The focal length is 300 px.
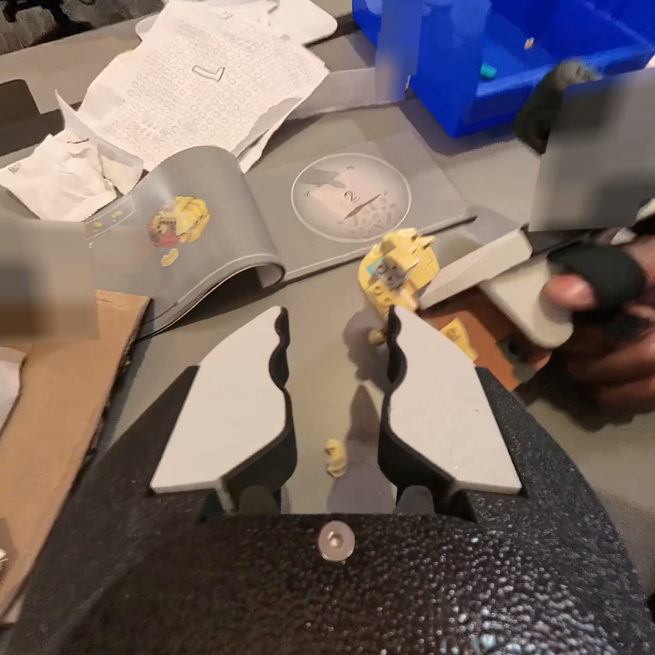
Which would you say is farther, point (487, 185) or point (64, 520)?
point (487, 185)

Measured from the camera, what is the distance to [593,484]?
17.6 cm

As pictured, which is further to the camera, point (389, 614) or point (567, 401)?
point (567, 401)

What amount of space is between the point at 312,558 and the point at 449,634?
0.021m

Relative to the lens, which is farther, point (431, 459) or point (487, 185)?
point (487, 185)

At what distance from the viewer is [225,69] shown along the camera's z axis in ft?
0.980

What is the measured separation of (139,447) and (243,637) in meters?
0.045

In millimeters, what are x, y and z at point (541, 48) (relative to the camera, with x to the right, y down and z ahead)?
(265, -344, 370)

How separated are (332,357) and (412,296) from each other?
0.080 meters

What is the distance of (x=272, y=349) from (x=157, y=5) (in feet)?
10.740

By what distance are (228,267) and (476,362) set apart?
16.6 centimetres

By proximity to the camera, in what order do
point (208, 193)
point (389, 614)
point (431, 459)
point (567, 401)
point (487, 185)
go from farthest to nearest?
point (487, 185), point (208, 193), point (567, 401), point (431, 459), point (389, 614)

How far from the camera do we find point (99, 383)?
8.03 inches

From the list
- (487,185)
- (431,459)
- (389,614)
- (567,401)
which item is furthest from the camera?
(487,185)

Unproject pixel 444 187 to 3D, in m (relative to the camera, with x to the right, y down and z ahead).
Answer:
(0.109, -0.130, 0.280)

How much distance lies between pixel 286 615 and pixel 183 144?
1.134ft

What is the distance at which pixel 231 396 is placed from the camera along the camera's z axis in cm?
8.2

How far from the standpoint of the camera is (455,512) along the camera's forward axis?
6.1 centimetres

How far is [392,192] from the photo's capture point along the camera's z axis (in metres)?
0.279

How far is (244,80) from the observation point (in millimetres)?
298

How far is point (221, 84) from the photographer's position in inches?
11.66

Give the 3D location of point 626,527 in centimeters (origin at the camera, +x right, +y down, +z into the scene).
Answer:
(17.4, 11.6, 16.6)

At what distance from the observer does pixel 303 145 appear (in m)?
0.312
